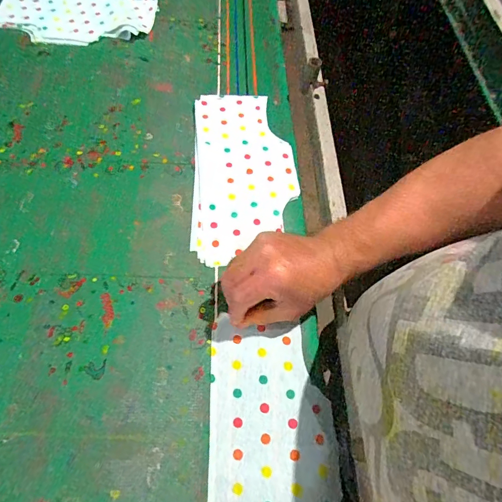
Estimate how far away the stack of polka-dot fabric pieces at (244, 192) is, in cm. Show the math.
Endpoints: (229, 95), (224, 267)
Actual size ≈ 24.7 cm
Apparent size = √((229 − 224)² + (267 − 95)²) = 172 px
Focal length ≈ 370 px
Distance from the camera = focal length × actual size / apparent size = 370 × 24.7 / 172 = 53.1 cm
